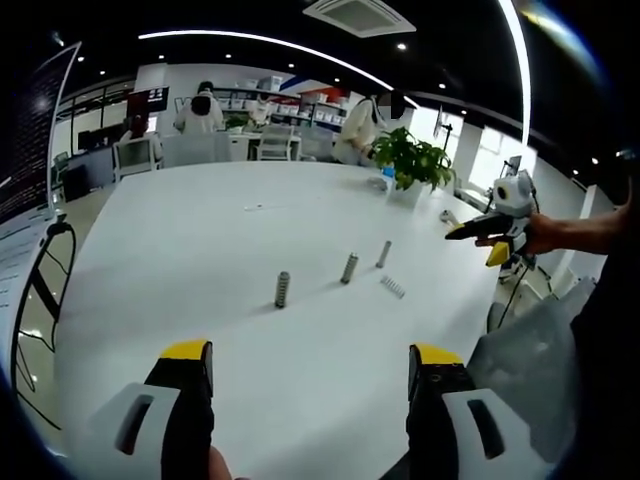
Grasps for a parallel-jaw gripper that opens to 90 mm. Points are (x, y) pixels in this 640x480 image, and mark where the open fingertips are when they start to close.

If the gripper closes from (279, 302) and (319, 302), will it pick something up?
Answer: No

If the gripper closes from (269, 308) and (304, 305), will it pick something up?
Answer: No

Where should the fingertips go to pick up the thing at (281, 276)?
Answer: [[262, 291], [301, 292]]

